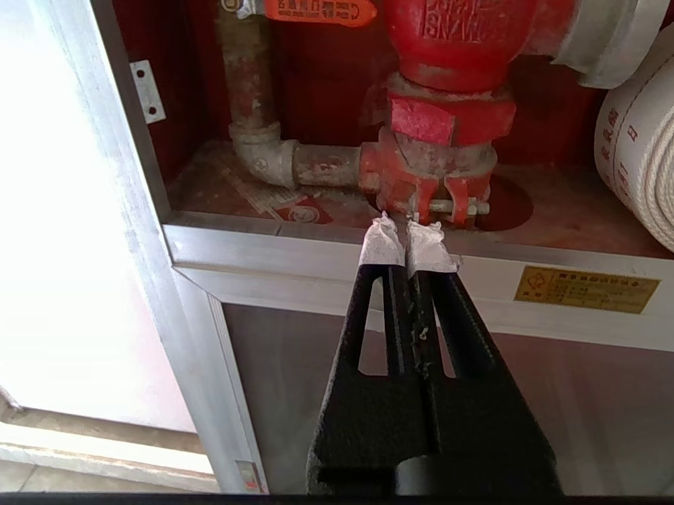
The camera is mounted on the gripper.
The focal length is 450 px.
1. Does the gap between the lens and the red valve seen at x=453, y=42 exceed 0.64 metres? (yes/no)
No.
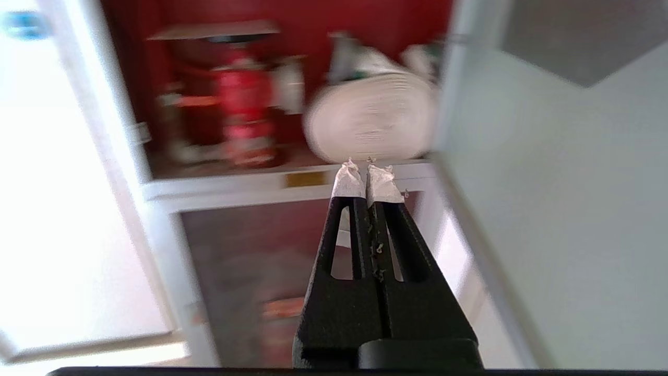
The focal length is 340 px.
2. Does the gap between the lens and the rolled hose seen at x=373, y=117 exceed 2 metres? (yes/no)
No.
